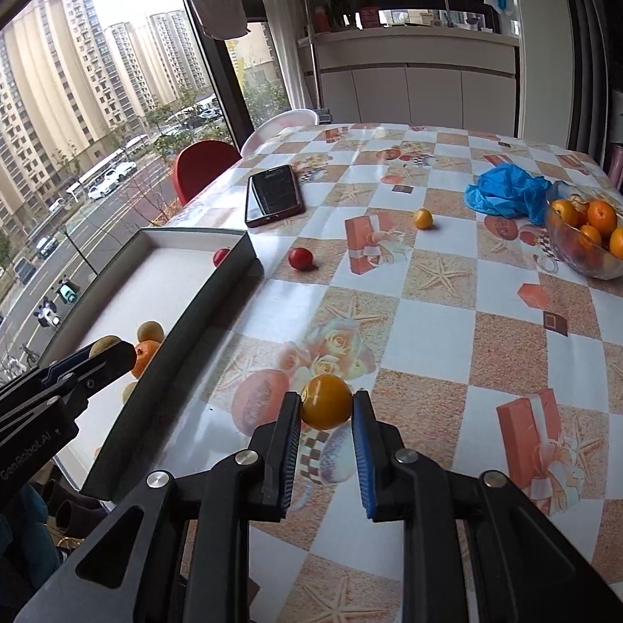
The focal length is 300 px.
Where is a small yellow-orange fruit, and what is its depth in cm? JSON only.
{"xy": [327, 401], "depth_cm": 11.0}
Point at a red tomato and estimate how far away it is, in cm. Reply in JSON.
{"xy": [301, 259], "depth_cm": 26.5}
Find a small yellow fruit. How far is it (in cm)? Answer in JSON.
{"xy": [423, 218], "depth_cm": 27.2}
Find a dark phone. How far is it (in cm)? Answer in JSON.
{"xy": [274, 194], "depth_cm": 36.9}
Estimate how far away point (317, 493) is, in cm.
15.7
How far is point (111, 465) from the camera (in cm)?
16.4
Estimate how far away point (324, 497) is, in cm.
15.5
